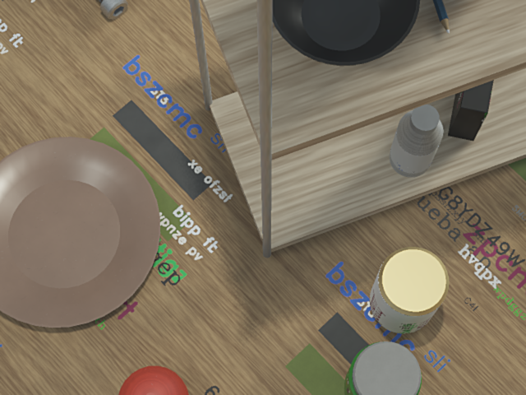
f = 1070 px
how far away is the plate at column 72, row 231 from the camera in this shot
Use centimetres.

125

What depth does the camera see the bottle at column 416, row 141 at, in centimetres?

116

Please tell me the depth of the can at column 408, row 290 as seen from the camera. Use centimetres.

112

Not the pixel distance, the real one: how far is the point at column 186, row 343 from the plate at column 72, row 231, in centimetres?

19

I'd like the distance from the camera to the point at column 233, row 93. Use centimetres.

128

How far into the scene is the point at column 344, row 186, counting from the camera, in centimetres?

125

